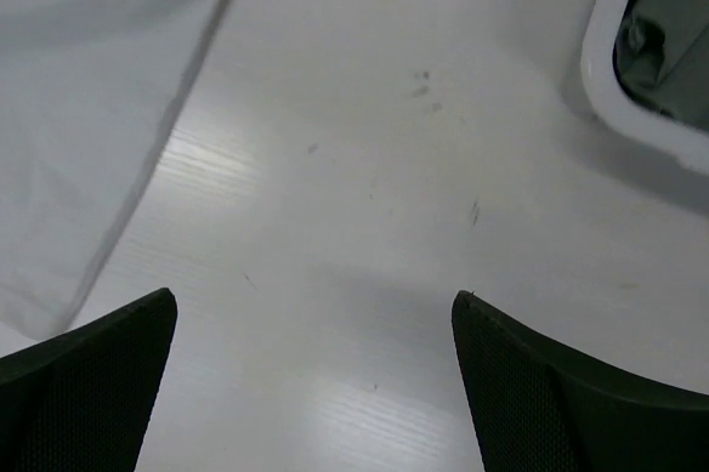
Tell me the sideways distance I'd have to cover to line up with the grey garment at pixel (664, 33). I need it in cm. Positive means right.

+16.5

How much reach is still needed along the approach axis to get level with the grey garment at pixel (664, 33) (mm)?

141

